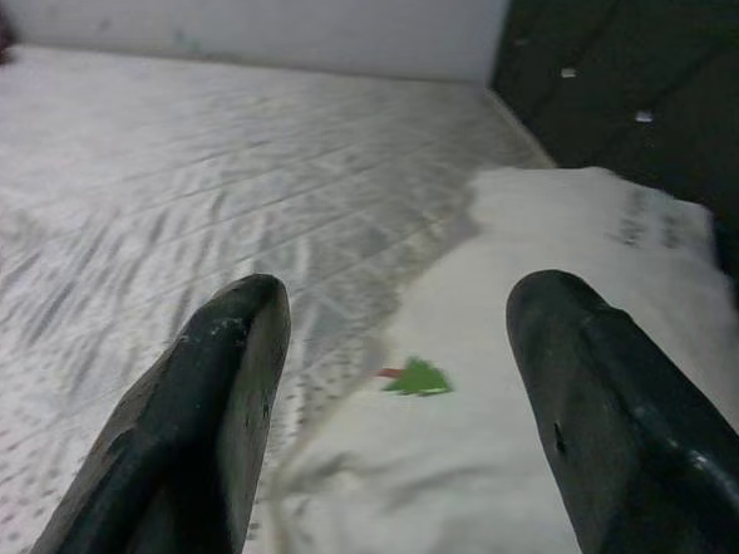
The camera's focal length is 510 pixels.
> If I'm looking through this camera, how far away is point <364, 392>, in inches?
15 inches
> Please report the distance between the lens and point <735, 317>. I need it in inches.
18 inches
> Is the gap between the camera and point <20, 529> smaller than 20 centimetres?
no
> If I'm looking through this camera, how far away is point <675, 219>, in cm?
57 centimetres
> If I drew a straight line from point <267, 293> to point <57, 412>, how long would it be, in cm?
47 centimetres
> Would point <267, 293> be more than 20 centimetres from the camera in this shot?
no
